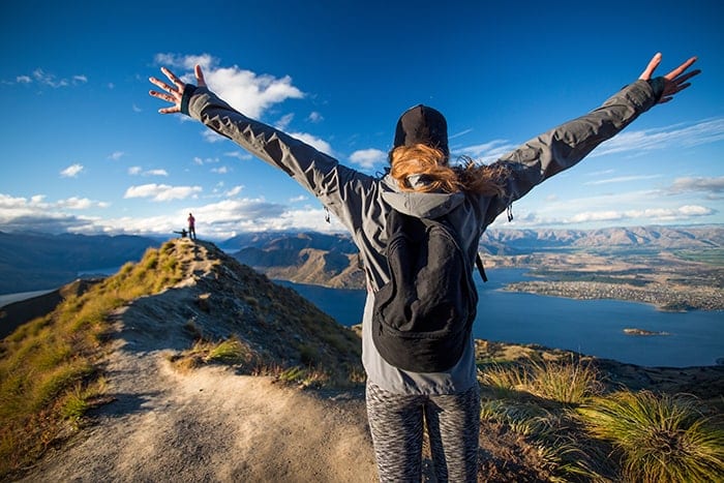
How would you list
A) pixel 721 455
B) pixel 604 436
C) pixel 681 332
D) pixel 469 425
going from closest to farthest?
1. pixel 469 425
2. pixel 721 455
3. pixel 604 436
4. pixel 681 332

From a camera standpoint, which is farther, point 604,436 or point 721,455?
point 604,436

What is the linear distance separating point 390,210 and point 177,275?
18.1m

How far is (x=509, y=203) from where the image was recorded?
1779mm

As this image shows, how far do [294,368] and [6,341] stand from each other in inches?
553

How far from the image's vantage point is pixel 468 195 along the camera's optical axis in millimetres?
1587

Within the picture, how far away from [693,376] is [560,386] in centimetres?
3864

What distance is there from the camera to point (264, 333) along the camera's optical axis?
1421 cm

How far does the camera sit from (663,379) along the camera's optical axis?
31688 mm

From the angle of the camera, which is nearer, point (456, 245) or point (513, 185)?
point (456, 245)

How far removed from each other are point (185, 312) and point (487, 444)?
11.5 m

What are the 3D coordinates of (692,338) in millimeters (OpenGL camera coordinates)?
(75572, -22234, -70062)

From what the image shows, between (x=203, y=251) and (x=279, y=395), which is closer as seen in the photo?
(x=279, y=395)

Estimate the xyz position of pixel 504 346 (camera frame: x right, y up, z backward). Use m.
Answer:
(21.56, -15.99, -46.44)

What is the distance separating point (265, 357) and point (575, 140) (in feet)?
28.6

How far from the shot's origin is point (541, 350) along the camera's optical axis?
148 feet

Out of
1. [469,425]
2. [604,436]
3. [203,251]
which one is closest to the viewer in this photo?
[469,425]

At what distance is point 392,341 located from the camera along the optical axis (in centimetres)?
141

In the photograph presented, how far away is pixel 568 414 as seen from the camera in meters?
4.75

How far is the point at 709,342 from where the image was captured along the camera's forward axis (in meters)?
66.1

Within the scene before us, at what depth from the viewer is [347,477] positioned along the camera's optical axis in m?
3.53

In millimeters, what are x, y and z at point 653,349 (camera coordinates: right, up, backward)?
(62663, -23151, -65938)

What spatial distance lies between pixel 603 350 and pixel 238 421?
86.8 meters
